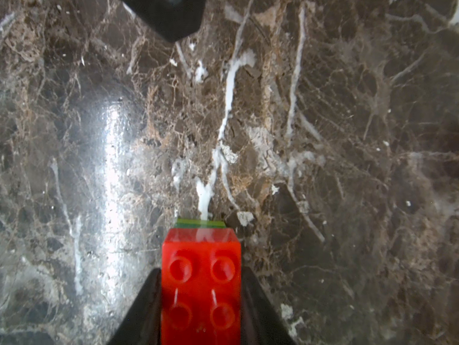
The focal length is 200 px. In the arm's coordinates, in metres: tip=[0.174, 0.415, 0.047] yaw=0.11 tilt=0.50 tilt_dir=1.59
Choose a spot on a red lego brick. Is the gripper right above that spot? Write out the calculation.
Red lego brick: pixel (201, 252)
Where the gripper would land: (203, 278)
Error right in the image ≈ -0.002 m
Error up in the image ≈ 0.017 m
Image right, in the arm's axes = (cos(yaw), sin(yaw)) = (cos(0.11), sin(0.11)) = (0.994, 0.110)
Image up, in the arm's axes = (-sin(yaw), cos(yaw)) = (-0.110, 0.994)
Move = error right · image right + error up · image up = -0.002 · (0.994, 0.110) + 0.017 · (-0.110, 0.994) = (-0.004, 0.017) m
New position = tip + move = (0.174, 0.415) + (-0.004, 0.017) = (0.170, 0.432) m
Distance to move = √((-0.004)² + 0.017²) = 0.017 m
Lined up (within 0.02 m)? 0.017 < 0.02, so yes
